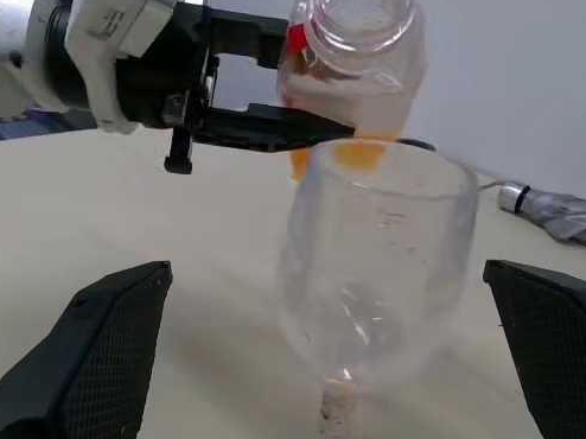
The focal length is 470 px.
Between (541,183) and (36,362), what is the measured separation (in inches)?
25.76

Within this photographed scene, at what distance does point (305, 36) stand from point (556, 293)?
13.5 centimetres

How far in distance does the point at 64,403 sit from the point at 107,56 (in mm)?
146

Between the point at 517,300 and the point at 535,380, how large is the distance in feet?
0.05

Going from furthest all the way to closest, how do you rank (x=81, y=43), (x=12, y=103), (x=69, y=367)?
(x=12, y=103), (x=81, y=43), (x=69, y=367)

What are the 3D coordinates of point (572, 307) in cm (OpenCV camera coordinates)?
(4.5, 1.4, 7.6)

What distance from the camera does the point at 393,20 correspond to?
0.17 meters

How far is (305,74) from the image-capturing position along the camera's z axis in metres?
0.19

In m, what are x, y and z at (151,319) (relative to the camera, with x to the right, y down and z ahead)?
(-0.028, 0.020, 0.090)

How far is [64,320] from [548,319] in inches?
3.17

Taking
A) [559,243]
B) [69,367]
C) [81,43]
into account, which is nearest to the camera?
[69,367]

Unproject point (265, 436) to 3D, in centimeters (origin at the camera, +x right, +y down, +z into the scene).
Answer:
(-1.6, 12.1, 25.8)

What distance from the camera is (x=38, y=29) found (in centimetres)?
19.4

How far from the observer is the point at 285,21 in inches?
8.77

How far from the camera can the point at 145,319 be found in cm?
8.6

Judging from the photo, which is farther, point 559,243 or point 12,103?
point 559,243

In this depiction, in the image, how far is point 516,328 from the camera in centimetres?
9.3

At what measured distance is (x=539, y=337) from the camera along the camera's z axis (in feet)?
0.28

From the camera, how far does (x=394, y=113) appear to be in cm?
19.9

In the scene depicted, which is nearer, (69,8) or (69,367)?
(69,367)

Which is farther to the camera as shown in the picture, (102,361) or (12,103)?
(12,103)

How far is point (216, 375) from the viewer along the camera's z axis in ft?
0.96

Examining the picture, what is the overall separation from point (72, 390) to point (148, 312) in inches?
1.14
